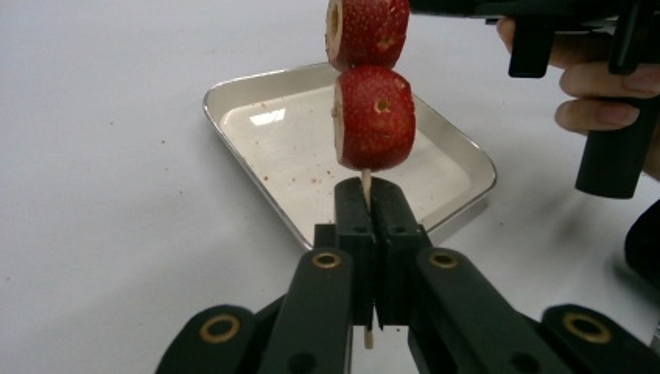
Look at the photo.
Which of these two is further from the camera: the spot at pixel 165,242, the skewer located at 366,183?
The spot at pixel 165,242
